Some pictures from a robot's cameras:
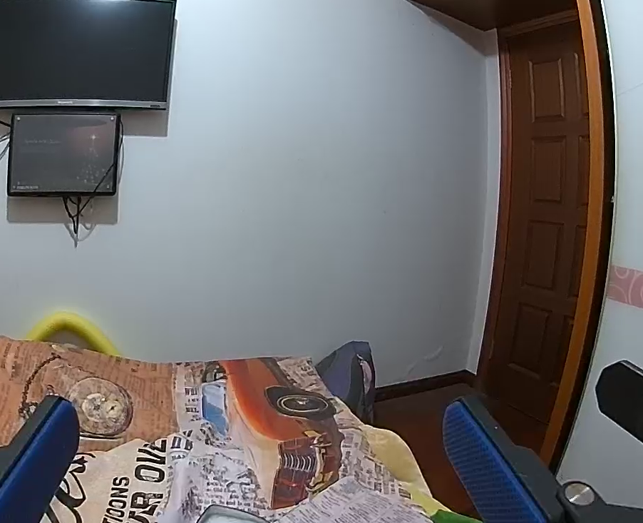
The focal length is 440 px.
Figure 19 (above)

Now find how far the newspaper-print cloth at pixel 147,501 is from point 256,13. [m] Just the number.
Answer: 1.72
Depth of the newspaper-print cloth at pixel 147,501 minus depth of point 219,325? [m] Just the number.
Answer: -1.21
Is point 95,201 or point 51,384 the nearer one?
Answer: point 51,384
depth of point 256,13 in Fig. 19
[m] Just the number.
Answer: 1.57
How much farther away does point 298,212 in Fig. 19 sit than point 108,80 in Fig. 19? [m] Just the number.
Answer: 0.49
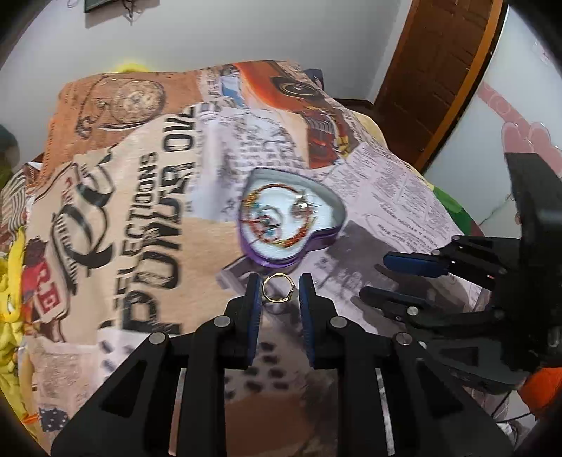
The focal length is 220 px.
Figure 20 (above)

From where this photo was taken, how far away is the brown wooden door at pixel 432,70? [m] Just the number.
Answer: 1.07
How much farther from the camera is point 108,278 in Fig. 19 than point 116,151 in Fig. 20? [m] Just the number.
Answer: 1.25
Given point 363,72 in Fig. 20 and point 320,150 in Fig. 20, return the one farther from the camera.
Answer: point 363,72 in Fig. 20
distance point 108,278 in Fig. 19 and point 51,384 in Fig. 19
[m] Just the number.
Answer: 0.84
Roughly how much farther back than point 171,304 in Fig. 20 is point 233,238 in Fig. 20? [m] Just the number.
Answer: 0.07
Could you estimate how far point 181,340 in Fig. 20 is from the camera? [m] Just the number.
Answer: 0.07
